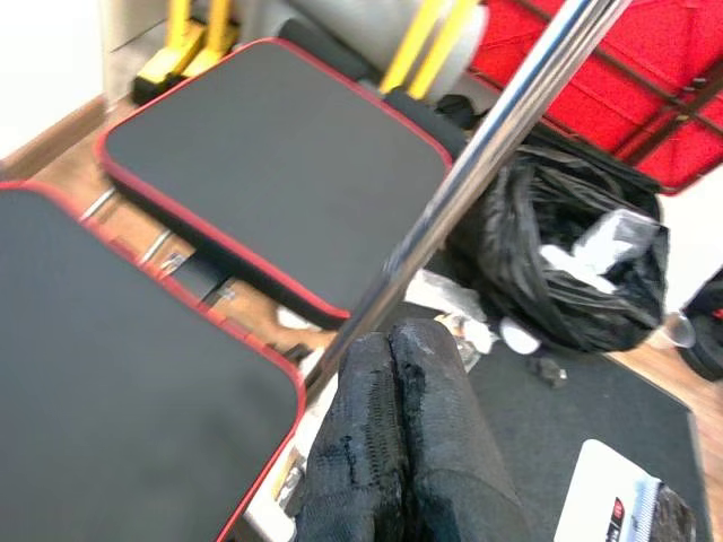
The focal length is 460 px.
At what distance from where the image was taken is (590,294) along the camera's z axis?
0.923m

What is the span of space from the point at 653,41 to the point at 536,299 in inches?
28.20

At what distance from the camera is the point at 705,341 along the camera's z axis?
1234 mm

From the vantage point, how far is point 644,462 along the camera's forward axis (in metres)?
0.981

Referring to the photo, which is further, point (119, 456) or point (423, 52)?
point (423, 52)

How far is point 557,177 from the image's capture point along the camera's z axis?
964 mm

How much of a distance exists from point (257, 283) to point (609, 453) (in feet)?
2.989

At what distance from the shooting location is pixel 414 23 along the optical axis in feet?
3.108

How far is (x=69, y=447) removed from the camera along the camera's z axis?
242 millimetres

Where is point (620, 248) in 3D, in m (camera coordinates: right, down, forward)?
(0.541, -0.043, 0.968)

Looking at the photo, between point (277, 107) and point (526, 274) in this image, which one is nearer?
point (277, 107)

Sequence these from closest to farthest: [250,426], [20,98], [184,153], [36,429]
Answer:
[36,429] < [250,426] < [184,153] < [20,98]

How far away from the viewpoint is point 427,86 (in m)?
1.071

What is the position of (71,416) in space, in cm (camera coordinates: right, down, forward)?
(-16.4, 8.2, 25.0)

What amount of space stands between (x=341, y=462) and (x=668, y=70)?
1373 millimetres

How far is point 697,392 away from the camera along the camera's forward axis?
1.202m

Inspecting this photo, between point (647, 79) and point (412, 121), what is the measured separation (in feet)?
3.020

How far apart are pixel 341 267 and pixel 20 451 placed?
239 mm

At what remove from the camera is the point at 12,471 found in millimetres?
228

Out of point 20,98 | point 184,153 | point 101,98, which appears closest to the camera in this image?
point 184,153

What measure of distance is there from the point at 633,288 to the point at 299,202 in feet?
2.949

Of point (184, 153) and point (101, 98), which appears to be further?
point (101, 98)

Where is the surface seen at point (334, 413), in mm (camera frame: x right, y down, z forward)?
(-5, 24, 75)
